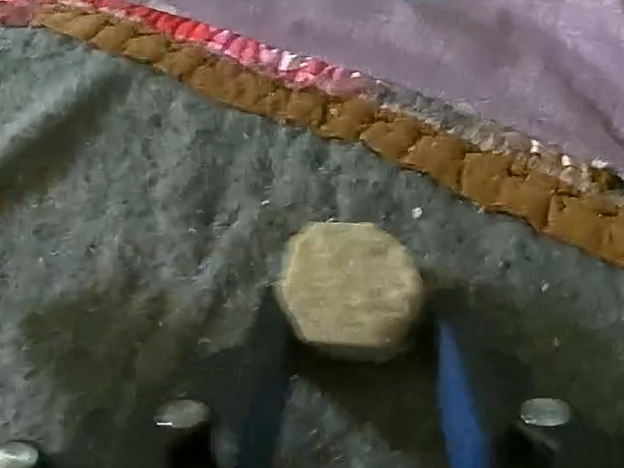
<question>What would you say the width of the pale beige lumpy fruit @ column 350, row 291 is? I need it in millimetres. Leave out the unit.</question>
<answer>29</answer>
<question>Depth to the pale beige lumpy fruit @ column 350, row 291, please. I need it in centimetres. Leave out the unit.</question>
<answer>10.6</answer>
